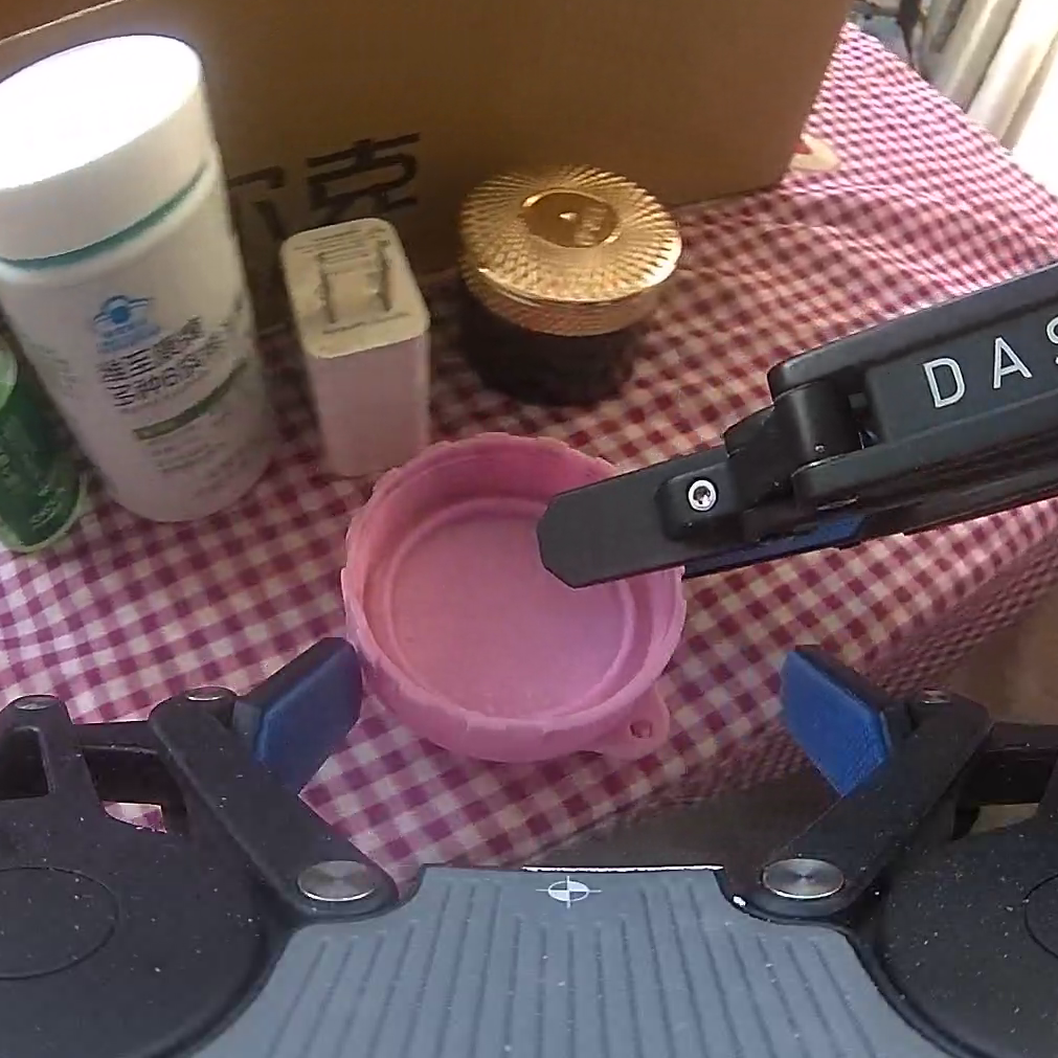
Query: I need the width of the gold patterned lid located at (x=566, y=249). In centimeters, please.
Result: ~5.2 cm
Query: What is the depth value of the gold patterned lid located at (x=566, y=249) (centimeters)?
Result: ~18.0 cm
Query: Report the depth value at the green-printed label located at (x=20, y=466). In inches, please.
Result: ~5.7 in
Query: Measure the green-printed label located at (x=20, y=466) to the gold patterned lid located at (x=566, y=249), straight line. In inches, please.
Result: ~5.4 in
